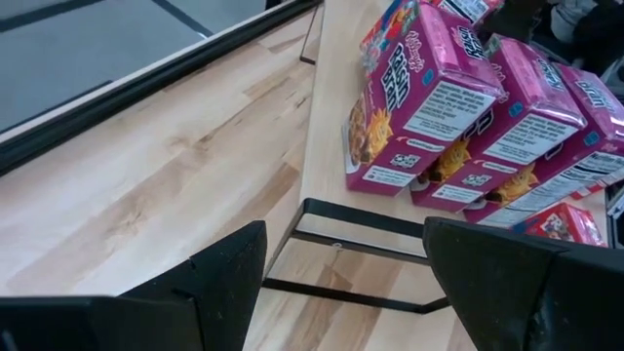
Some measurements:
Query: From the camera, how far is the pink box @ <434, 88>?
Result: roughly 16.8 cm
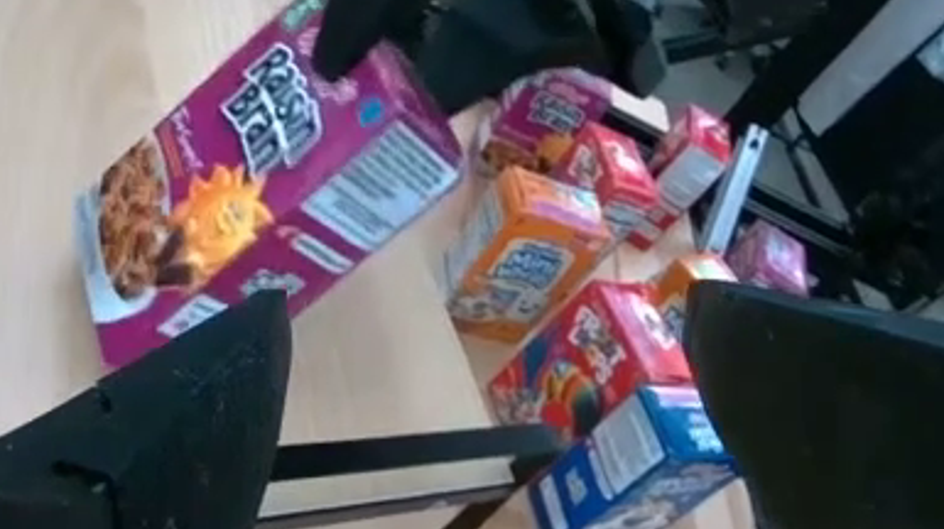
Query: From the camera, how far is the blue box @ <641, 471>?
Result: roughly 41.8 cm
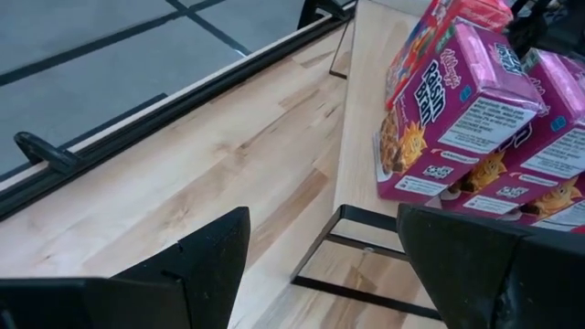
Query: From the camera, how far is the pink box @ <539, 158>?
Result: roughly 18.5 cm
